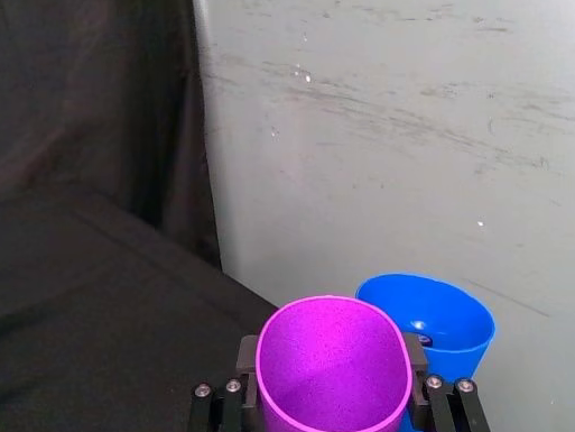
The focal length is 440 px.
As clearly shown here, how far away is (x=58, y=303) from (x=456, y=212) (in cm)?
49.9

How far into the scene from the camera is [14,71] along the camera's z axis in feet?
2.265

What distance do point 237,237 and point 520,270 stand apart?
2.074ft

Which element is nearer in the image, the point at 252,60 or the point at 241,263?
the point at 252,60

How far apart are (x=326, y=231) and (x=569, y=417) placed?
17.41 inches

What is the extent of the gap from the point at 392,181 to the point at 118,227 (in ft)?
1.327

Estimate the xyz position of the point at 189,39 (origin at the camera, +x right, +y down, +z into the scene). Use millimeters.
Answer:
(-188, -341, 848)

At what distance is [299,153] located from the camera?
780 millimetres

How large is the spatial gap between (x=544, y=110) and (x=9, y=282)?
0.635 m

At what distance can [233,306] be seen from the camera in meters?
0.484

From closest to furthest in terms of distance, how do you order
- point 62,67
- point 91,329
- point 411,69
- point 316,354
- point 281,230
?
point 316,354
point 91,329
point 411,69
point 62,67
point 281,230

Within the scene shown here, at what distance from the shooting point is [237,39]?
0.806 meters

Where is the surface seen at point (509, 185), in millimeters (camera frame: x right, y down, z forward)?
(269, -37, 525)

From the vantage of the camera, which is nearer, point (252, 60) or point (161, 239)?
point (161, 239)

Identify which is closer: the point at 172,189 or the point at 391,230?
the point at 391,230

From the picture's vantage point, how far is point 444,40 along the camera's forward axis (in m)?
0.525

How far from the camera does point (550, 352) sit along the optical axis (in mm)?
557

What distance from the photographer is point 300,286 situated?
91.0cm

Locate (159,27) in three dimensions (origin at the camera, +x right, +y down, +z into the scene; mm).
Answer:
(-232, -343, 797)

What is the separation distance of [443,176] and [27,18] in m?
0.663

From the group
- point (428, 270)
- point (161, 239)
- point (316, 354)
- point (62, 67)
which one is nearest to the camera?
point (316, 354)

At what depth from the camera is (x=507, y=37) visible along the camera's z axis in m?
0.473

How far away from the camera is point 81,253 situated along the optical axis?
577mm
